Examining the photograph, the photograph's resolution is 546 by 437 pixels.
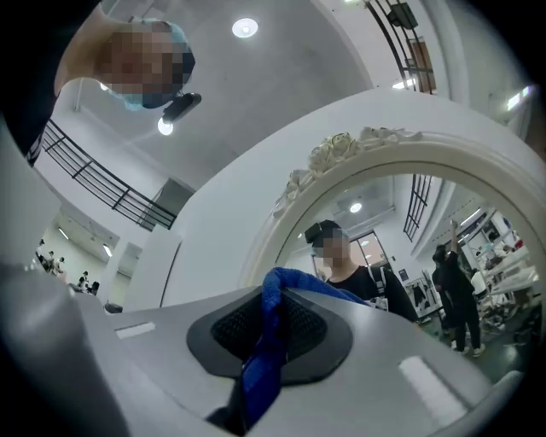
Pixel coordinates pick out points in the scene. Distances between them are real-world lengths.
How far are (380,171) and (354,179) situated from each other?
54mm

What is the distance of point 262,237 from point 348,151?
8.92 inches

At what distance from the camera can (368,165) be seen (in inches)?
7.58

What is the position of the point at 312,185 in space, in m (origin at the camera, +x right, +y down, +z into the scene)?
(0.075, -0.065, 0.231)

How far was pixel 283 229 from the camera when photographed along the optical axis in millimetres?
235

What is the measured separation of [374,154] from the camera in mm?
176

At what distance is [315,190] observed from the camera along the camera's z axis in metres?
0.23

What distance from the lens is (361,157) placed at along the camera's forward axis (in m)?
0.19

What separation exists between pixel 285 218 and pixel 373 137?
219 millimetres

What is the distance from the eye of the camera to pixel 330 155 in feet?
0.70

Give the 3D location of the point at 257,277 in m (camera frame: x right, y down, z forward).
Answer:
(-0.026, 0.097, 0.207)

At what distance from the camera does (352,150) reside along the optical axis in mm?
193

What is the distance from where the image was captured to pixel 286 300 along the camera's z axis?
89mm

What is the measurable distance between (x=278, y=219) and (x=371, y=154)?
0.21 meters

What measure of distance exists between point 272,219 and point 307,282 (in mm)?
158

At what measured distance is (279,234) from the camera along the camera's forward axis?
23.2 centimetres

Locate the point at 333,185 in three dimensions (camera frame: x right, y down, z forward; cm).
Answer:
(11.7, -6.7, 23.0)
